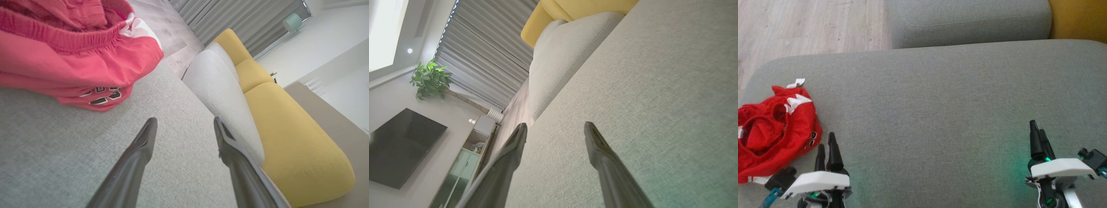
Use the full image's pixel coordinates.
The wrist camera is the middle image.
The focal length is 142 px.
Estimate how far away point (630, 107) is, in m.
0.17
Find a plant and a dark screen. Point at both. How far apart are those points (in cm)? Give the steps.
Plant: pixel (430, 79), depth ≈ 266.7 cm
Dark screen: pixel (400, 147), depth ≈ 188.9 cm
Difference across the image ≈ 116.5 cm
Depth difference = 266.7 − 188.9 = 77.8 cm
Straight-line distance = √(difference across the image² + depth difference²) = √(116.5² + 77.8²) = 140.1 cm
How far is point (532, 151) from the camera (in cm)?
32.6
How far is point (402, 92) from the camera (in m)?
2.58
